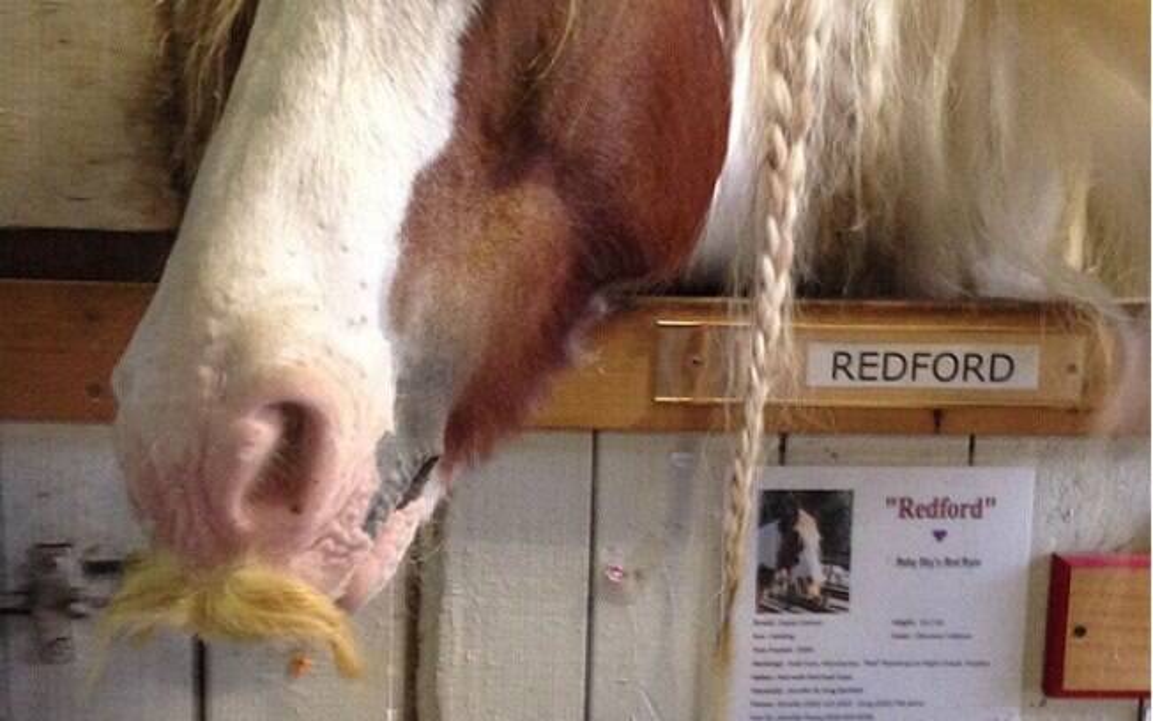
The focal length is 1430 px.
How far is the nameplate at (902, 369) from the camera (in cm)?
61.9
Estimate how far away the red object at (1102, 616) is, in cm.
67.7
